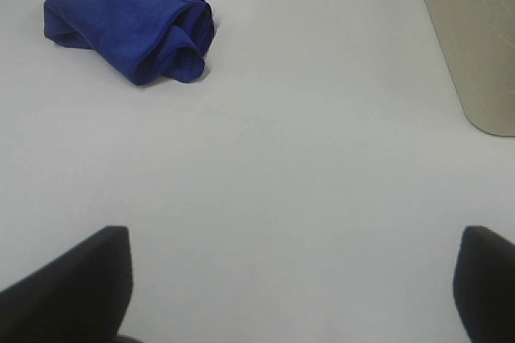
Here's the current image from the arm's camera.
**whats the distance gripper tips -> the blue towel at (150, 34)**
Around 16.3in.

